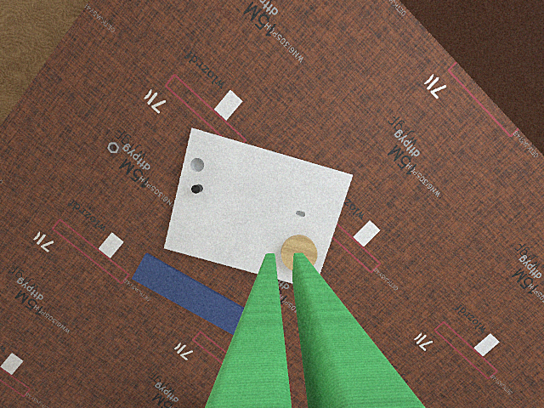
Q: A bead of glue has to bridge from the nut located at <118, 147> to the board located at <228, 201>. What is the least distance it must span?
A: 2.5 inches.
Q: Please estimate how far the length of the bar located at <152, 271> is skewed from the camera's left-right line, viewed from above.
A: 31°.
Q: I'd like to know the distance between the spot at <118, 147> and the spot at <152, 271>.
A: 4.9 inches.
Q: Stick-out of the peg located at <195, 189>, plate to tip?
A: 0.4 inches.
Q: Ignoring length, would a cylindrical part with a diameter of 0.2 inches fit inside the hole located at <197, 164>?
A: Yes.
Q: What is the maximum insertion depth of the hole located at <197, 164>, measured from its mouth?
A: 0.4 inches.
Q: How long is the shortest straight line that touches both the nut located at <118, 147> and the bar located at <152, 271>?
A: 4.0 inches.
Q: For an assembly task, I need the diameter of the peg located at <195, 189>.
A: 0.3 inches.
